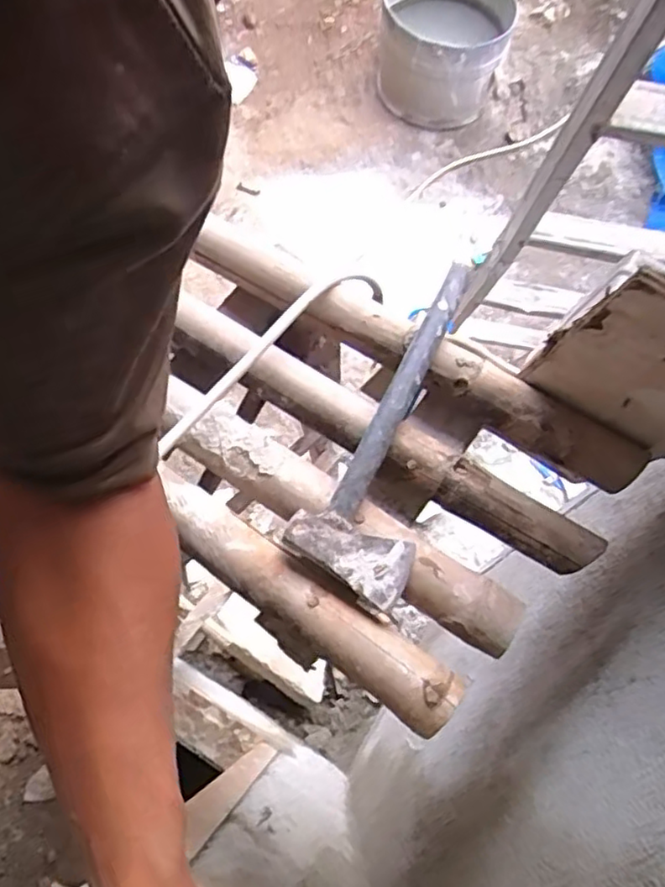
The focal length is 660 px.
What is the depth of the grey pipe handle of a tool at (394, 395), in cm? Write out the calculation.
Opposite edges: (466, 264), (339, 517)
True size across the line of sight ≈ 22.8 cm
Size in the image = √((466 − 339)² + (517 − 264)²) = 283 px
Depth = focal length × true size / size in the image = 660 × 22.8 / 283 = 53.2 cm
